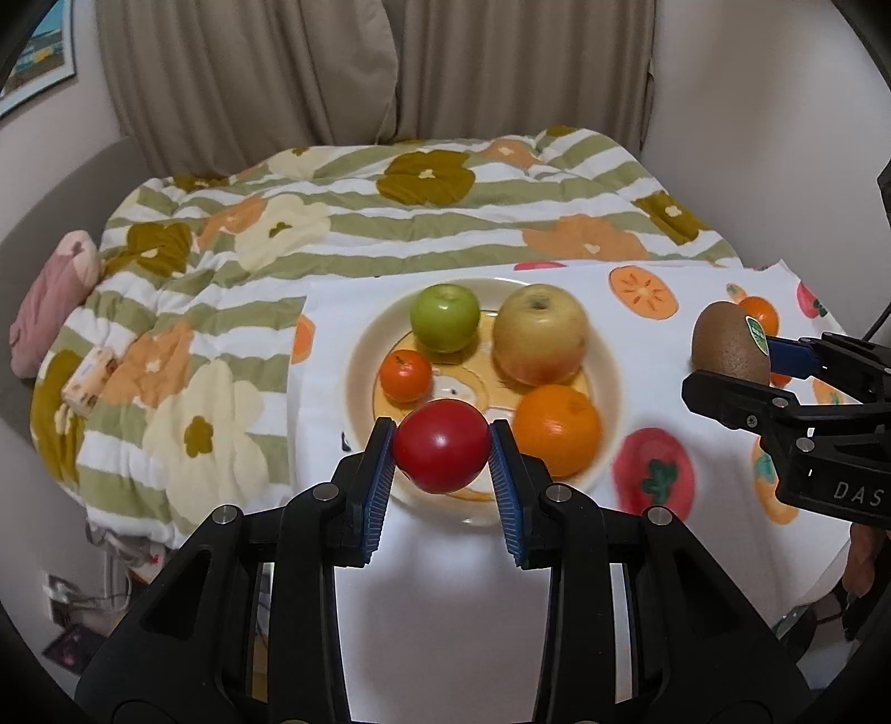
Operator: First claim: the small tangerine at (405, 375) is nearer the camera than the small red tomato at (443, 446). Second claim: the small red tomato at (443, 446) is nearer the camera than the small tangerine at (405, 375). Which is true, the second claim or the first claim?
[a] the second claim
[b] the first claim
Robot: a
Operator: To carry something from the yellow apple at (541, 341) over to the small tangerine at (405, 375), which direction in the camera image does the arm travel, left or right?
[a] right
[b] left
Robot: b
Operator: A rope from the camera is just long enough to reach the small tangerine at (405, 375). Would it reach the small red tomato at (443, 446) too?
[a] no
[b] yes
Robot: b
